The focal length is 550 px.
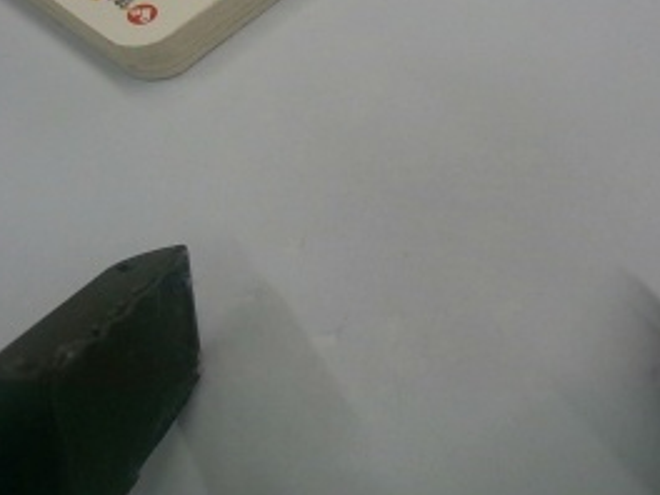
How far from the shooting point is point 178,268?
8.3 cm

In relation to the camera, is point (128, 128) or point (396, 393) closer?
point (396, 393)

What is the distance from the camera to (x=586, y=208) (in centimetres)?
10.7

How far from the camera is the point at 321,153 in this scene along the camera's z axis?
0.393 feet

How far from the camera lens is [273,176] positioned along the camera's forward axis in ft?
0.39

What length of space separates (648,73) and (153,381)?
0.411ft

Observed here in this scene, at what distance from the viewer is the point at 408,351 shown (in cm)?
9.8

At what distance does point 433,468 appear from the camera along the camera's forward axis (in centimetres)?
8.9

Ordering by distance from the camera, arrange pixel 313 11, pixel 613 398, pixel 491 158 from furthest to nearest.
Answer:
pixel 313 11, pixel 491 158, pixel 613 398

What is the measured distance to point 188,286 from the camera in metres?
0.09

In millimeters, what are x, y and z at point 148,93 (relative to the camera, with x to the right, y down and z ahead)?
(-42, -36, 133)

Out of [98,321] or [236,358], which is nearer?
[98,321]

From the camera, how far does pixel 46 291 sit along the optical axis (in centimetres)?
11.2

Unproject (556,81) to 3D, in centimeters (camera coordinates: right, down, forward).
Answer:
(5.4, -4.0, 12.3)

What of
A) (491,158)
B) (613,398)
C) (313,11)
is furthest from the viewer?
(313,11)

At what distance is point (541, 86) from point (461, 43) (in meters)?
0.02

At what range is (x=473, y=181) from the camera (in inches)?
4.45

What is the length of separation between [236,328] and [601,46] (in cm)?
10.9

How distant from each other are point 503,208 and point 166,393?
0.235 ft

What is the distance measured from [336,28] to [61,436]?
0.365 feet

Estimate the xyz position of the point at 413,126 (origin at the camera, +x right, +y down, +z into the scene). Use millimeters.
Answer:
(19, -27, 121)

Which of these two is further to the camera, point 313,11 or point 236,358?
point 313,11

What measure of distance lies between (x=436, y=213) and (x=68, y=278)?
0.07 meters
